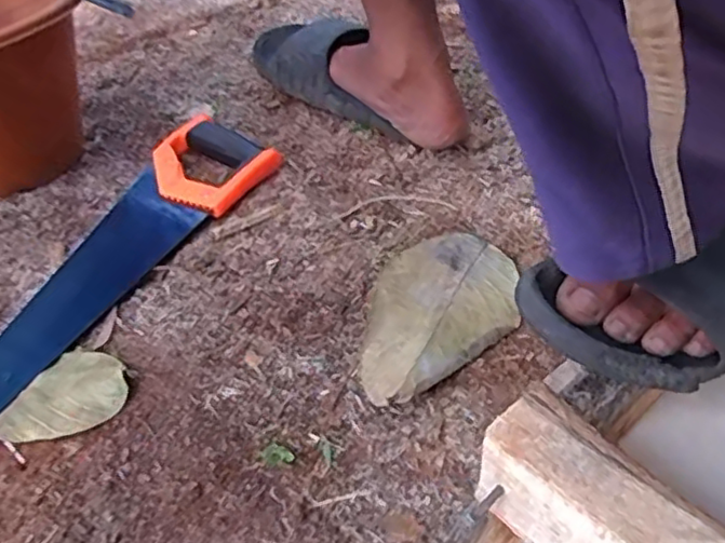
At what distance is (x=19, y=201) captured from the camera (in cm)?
65.6

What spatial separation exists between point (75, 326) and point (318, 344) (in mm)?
187

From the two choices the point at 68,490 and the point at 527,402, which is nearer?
the point at 527,402

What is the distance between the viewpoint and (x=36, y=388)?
48.2 centimetres

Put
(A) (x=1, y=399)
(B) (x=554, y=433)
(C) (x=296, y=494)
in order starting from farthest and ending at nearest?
(A) (x=1, y=399) → (C) (x=296, y=494) → (B) (x=554, y=433)

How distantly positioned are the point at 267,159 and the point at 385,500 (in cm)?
36.5

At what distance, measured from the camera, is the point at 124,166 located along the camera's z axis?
27.66 inches

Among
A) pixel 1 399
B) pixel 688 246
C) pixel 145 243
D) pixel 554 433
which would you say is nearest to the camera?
pixel 688 246

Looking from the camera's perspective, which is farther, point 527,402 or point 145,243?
point 145,243

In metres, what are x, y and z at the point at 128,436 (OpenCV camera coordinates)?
(-0.154, 0.108, 0.456)

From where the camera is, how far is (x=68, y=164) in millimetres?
708

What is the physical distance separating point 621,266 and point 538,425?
0.090 meters

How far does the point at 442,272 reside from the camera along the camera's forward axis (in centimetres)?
55.0

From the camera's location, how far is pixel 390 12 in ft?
2.073

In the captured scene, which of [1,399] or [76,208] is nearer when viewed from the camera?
[1,399]

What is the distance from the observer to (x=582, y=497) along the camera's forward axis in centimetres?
31.1

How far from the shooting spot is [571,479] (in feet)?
1.041

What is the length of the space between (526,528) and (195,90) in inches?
25.45

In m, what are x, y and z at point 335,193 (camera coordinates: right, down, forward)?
(-0.025, -0.074, 0.643)

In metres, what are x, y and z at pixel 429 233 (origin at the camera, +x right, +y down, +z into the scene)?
(0.060, -0.034, 0.601)

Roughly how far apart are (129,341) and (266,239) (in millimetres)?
150

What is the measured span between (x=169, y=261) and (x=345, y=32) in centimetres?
32.5

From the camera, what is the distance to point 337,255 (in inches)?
22.91
